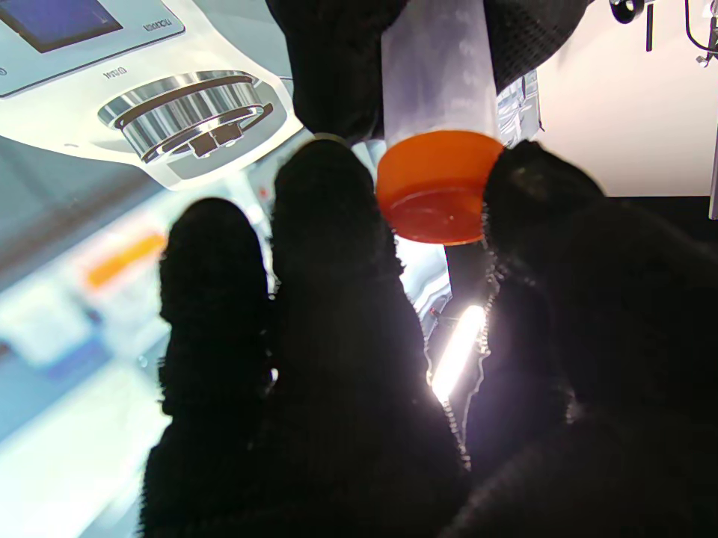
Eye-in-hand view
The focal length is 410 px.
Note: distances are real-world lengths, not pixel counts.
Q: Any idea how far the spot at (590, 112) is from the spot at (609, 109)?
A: 5.6 in
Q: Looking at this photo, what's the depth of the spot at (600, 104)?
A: 117.2 in
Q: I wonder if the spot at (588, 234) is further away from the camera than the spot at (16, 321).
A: Nope
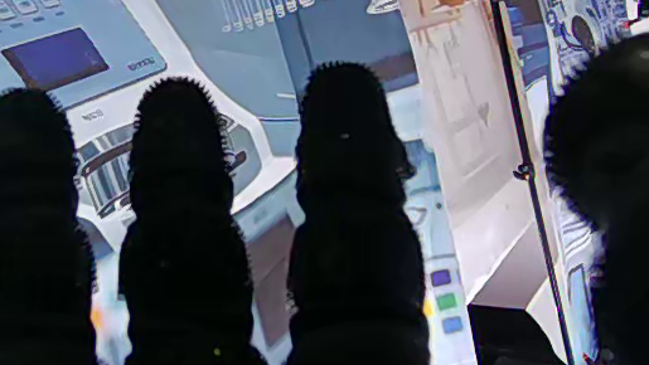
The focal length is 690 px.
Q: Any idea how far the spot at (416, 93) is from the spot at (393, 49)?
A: 4.2 in
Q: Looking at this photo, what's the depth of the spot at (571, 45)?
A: 94.5 in
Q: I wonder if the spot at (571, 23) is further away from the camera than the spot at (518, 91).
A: Yep
